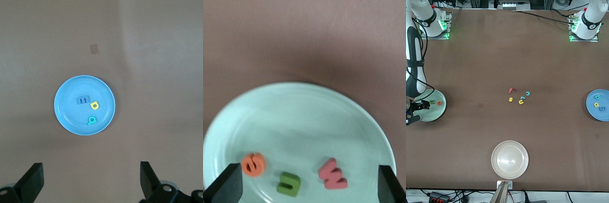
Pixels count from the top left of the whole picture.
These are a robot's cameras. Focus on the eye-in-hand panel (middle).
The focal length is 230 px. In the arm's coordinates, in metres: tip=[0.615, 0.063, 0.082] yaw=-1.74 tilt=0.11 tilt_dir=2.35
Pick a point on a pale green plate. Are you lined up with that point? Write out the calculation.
Pale green plate: at (296, 114)
Going straight down, the gripper lands at: (321, 127)
Gap right in the image ≈ -0.026 m
Gap up in the image ≈ 0.014 m
Image right, in the arm's axes = (cos(yaw), sin(yaw)) = (cos(-1.74), sin(-1.74)) = (-0.168, -0.986)
Image up, in the arm's axes = (-sin(yaw), cos(yaw)) = (0.986, -0.168)
Move = gap right × image right + gap up × image up = -0.026 × (-0.168, -0.986) + 0.014 × (0.986, -0.168) = (0.018, 0.023) m
New position = tip + move = (0.615, 0.063) + (0.018, 0.023) = (0.633, 0.086) m
Distance to move = √(0.018² + 0.023²) = 0.029 m
Lined up (within 0.02 m)? 0.029 ≥ 0.02, so no
